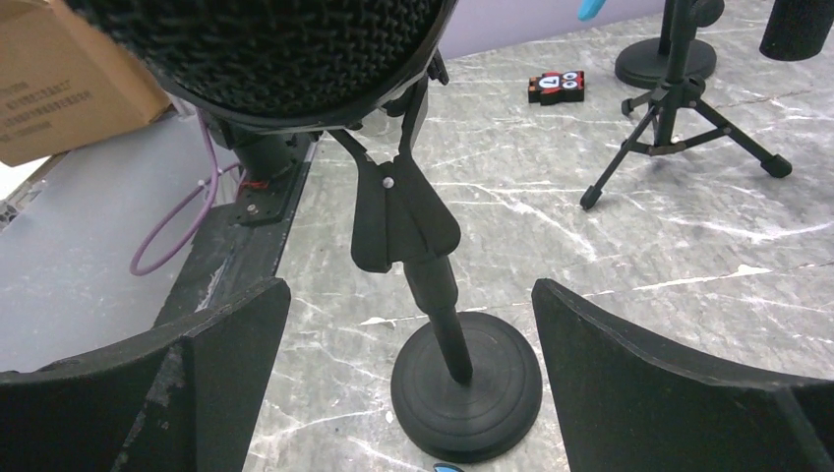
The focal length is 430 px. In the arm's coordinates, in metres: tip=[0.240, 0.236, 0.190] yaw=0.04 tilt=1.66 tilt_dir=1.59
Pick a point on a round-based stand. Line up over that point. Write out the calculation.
Round-based stand: at (464, 422)
Going straight down, the gripper lands at: (475, 457)
Offset right in the image ≈ -0.005 m
Offset up in the image ≈ 0.022 m
Image right, in the arm's axes = (cos(yaw), sin(yaw)) = (cos(0.04), sin(0.04)) = (0.999, 0.040)
Image up, in the arm's axes = (-sin(yaw), cos(yaw)) = (-0.040, 0.999)
Move = offset right × image right + offset up × image up = -0.005 × (0.999, 0.040) + 0.022 × (-0.040, 0.999) = (-0.006, 0.022) m
Target = tip + move = (0.240, 0.236) + (-0.006, 0.022) = (0.234, 0.258) m
Length of the move = √((-0.006)² + 0.022²) = 0.023 m
Lined up before the move (within 0.02 m)? 0.023 ≥ 0.02, so no
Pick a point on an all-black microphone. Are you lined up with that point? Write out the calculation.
All-black microphone: at (801, 22)
Going straight down, the gripper lands at: (475, 457)
Offset right in the image ≈ 0.276 m
Offset up in the image ≈ 0.238 m
Image right, in the arm's axes = (cos(yaw), sin(yaw)) = (cos(0.04), sin(0.04)) = (0.999, 0.040)
Image up, in the arm's axes = (-sin(yaw), cos(yaw)) = (-0.040, 0.999)
Move = offset right × image right + offset up × image up = 0.276 × (0.999, 0.040) + 0.238 × (-0.040, 0.999) = (0.266, 0.249) m
Target = tip + move = (0.240, 0.236) + (0.266, 0.249) = (0.506, 0.485) m
Length of the move = √(0.266² + 0.249²) = 0.364 m
Lined up (within 0.02 m)? 0.364 ≥ 0.02, so no
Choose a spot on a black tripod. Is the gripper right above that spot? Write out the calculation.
Black tripod: at (676, 93)
Going straight down, the gripper lands at: (475, 457)
Offset right in the image ≈ 0.207 m
Offset up in the image ≈ 0.258 m
Image right, in the arm's axes = (cos(yaw), sin(yaw)) = (cos(0.04), sin(0.04)) = (0.999, 0.040)
Image up, in the arm's axes = (-sin(yaw), cos(yaw)) = (-0.040, 0.999)
Move = offset right × image right + offset up × image up = 0.207 × (0.999, 0.040) + 0.258 × (-0.040, 0.999) = (0.196, 0.266) m
Target = tip + move = (0.240, 0.236) + (0.196, 0.266) = (0.436, 0.502) m
Length of the move = √(0.196² + 0.266²) = 0.330 m
Lined up (within 0.02 m)? 0.330 ≥ 0.02, so no
